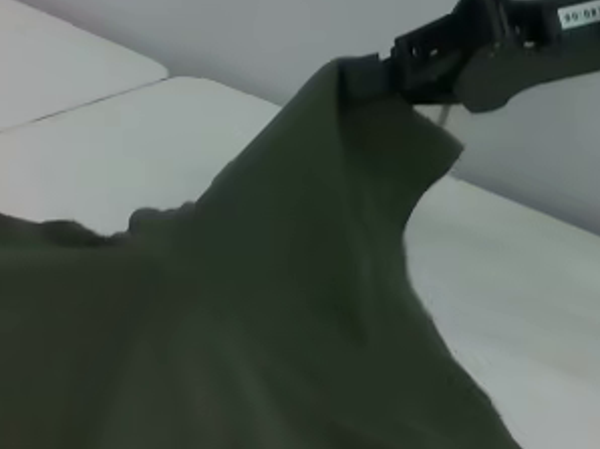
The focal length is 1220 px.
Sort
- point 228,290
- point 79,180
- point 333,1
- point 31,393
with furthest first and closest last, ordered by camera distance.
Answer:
point 333,1, point 79,180, point 228,290, point 31,393

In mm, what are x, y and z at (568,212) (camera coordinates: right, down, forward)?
(173, -8, 790)

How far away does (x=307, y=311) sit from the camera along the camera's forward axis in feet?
1.702

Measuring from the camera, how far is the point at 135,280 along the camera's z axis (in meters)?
0.506

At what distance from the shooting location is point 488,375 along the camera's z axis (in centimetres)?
55.4

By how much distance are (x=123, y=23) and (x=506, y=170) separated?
0.294 m

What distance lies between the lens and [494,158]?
31.58 inches

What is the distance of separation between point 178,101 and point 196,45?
0.297 ft

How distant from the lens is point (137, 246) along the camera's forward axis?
53.9 cm

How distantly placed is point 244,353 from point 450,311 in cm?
15.7

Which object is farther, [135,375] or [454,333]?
[454,333]

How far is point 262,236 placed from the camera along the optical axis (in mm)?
534

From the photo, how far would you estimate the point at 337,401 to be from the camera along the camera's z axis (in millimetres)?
472

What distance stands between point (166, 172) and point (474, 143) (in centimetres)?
23.2

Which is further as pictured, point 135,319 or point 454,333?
point 454,333

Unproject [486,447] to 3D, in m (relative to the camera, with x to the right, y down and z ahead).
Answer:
(0.068, 0.081, 0.452)

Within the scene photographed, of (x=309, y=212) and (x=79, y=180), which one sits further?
(x=79, y=180)

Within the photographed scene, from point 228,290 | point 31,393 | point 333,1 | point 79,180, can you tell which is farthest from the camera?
point 333,1

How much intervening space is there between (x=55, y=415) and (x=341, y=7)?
1.491 ft

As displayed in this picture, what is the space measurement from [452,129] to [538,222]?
8.8 centimetres

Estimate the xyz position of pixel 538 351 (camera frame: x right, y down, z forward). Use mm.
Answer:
(115, 61, 594)

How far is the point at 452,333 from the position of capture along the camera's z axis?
0.583 metres

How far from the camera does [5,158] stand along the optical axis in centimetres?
62.6
